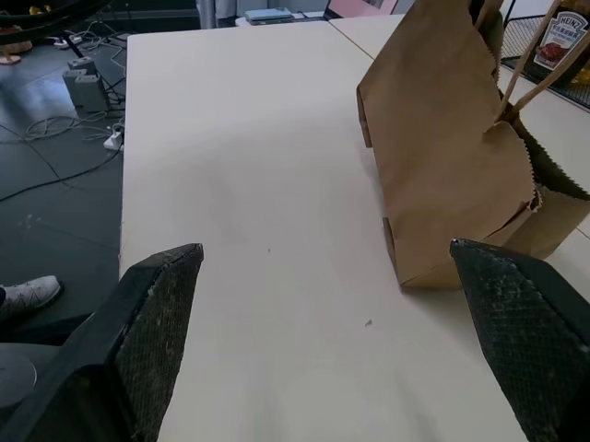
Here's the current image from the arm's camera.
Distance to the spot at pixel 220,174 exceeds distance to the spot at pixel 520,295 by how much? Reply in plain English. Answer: Along the optical axis, the spot at pixel 220,174 is offset behind the spot at pixel 520,295 by 11.7 inches.
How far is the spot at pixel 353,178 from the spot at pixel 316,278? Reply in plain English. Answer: Measured in 3D, the distance from the spot at pixel 353,178 to the spot at pixel 316,278 is 5.2 inches.
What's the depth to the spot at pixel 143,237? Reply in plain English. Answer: The camera depth at the spot at pixel 143,237 is 12.1 inches.
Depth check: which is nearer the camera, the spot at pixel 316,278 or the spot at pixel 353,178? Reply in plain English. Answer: Looking at the spot at pixel 316,278 and the spot at pixel 353,178, the camera sits closer to the spot at pixel 316,278.
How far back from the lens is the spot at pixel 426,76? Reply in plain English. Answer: Relative to the camera, the spot at pixel 426,76 sits at a depth of 10.1 inches.
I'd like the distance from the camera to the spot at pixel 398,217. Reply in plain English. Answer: The depth of the spot at pixel 398,217 is 11.0 inches.
